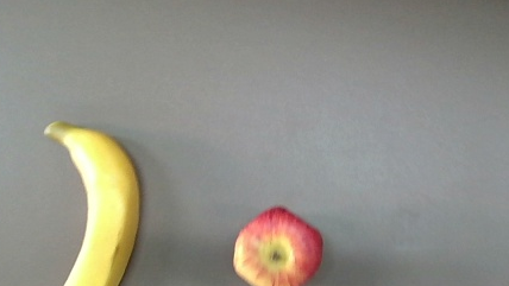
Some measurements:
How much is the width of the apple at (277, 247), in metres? 0.063 m
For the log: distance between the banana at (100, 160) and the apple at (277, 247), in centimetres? 16.6 cm
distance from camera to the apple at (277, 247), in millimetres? 344 mm
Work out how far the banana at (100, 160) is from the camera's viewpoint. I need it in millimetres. 377 mm
